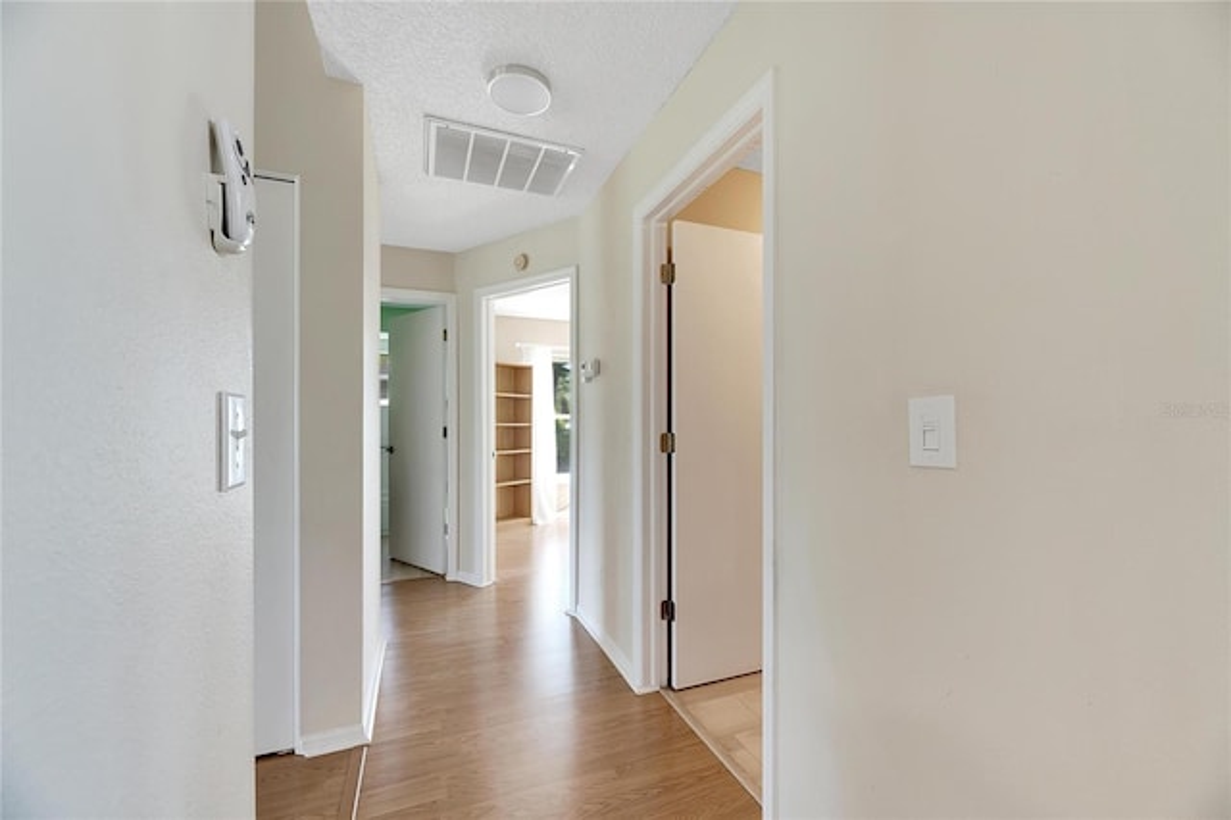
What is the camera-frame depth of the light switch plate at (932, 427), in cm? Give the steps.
Edges: (931, 395), (933, 468)
True span across the view ≈ 12.6 cm
Span in the image = √((933 - 931)² + (468 - 395)²) = 73 px
Focal length ≈ 510 px
Distance = focal length × true span / span in the image = 510 × 12.6 / 73 = 88.0 cm
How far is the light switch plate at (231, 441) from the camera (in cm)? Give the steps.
Edges: (233, 393), (233, 489)
True span across the view ≈ 13.4 cm
Span in the image = 489 - 393 = 96 px
Distance = focal length × true span / span in the image = 510 × 13.4 / 96 = 71.2 cm
